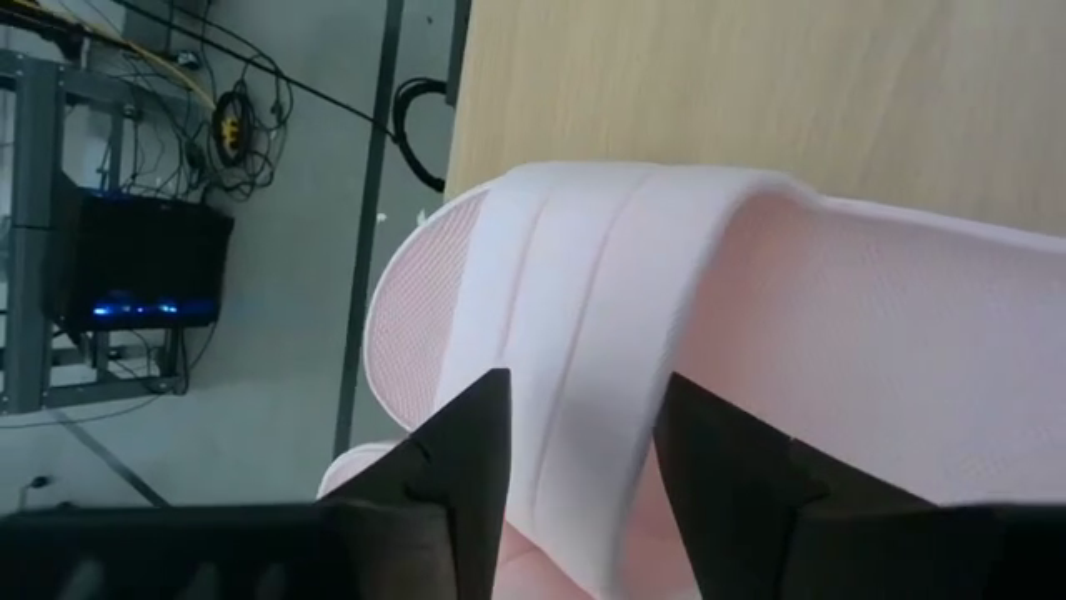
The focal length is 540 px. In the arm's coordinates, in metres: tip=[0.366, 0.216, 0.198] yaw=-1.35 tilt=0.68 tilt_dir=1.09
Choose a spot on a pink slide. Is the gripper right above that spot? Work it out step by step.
Pink slide: at (863, 317)
Where the gripper would land: (587, 398)
Gap right in the picture: about 0.049 m
Gap up in the picture: about 0.016 m
Picture right, in the arm's axes = (cos(yaw), sin(yaw)) = (cos(-1.35), sin(-1.35)) = (0.219, -0.976)
Picture up, in the arm's axes = (-sin(yaw), cos(yaw)) = (0.976, 0.219)
Move = gap right * picture right + gap up * picture up = 0.049 * (0.219, -0.976) + 0.016 * (0.976, 0.219) = (0.026, -0.044) m
New position = tip + move = (0.366, 0.216) + (0.026, -0.044) = (0.392, 0.172) m
Distance to move = sqrt(0.026^2 + (-0.044)^2) = 0.051 m
Lined up (within 0.02 m)? 0.051 >= 0.02, so no
